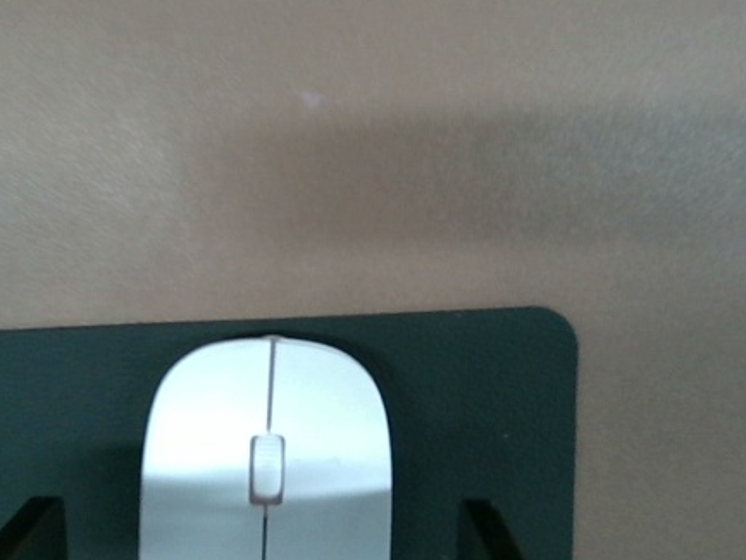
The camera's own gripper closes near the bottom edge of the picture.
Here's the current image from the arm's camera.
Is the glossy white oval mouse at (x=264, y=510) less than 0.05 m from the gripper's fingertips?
Yes
